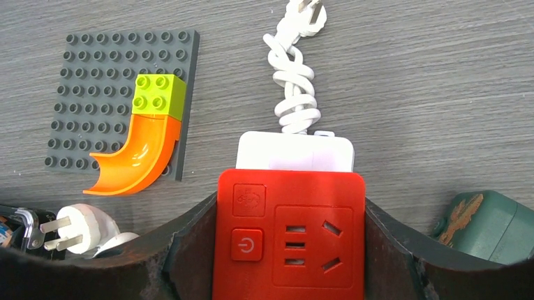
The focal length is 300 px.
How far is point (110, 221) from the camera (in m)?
0.226
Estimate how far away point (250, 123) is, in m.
0.241
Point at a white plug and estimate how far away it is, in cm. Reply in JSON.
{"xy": [85, 226], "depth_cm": 20.5}
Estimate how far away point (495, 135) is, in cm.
20.8
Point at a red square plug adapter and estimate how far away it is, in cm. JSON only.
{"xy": [288, 259], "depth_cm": 12.2}
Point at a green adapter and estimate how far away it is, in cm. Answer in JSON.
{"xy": [490, 227], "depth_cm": 15.0}
